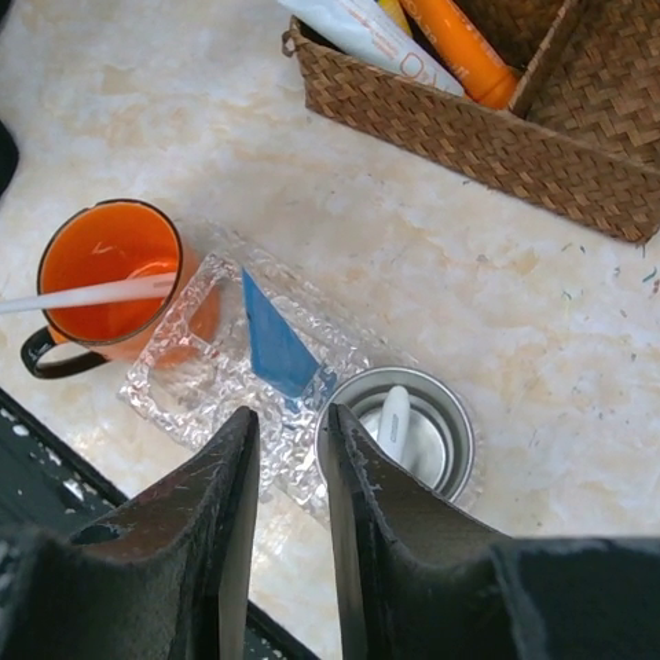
Looking at this image, would you say the orange tube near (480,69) sits more than 40 centimeters from the gripper's fingertips in a direct line?
a: Yes
b: No
=> b: No
To put the orange tube where the brown wicker divided basket near (649,117) is, should it go right or left in the photo?
a: left
b: right
=> b: right
If the orange mug were picked up and set down at the brown wicker divided basket near (649,117), which way would it have moved across the image: left or right?
a: left
b: right
=> b: right
In the photo, compared with the brown wicker divided basket near (649,117), is the orange mug down or up?
a: up
b: down
=> b: down
